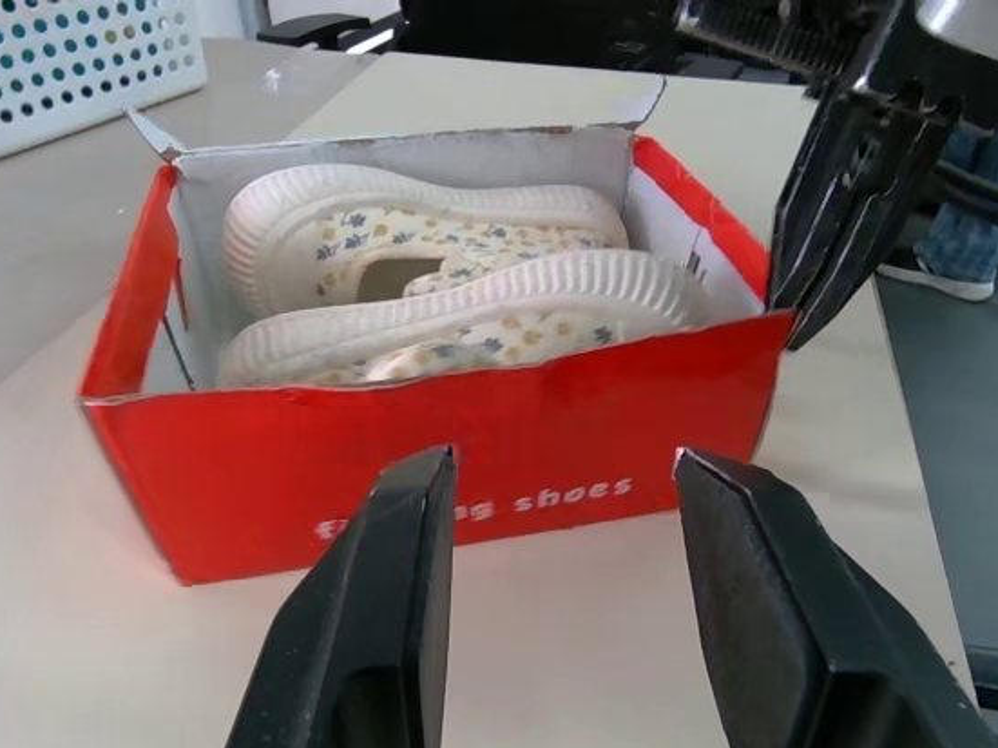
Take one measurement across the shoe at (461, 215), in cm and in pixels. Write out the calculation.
Physical size ≈ 14.0 cm
Edge pixels: (223, 250), (599, 195)
Size in the image = √((599 − 223)² + (250 − 195)²) = 380 px
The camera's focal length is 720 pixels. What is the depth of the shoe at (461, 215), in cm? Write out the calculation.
Distance from the camera = focal length × physical size / size in the image = 720 × 14.0 / 380 = 26.5 cm
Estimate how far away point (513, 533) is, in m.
0.222
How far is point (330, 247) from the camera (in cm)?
24.6
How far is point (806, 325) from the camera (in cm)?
20.3
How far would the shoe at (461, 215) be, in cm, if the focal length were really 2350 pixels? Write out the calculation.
Distance from the camera = focal length × physical size / size in the image = 2350 × 14.0 / 380 = 86.6 cm
